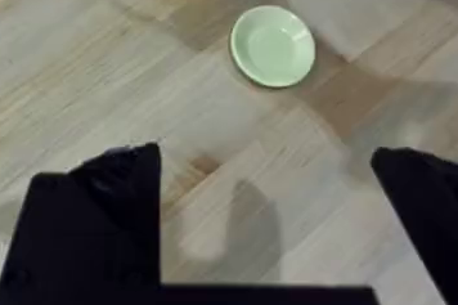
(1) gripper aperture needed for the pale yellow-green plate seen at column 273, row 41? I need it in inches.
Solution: Around 3.1 inches, I'd say.
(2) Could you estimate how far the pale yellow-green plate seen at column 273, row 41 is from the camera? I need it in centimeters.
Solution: About 43.3 centimeters from the camera.
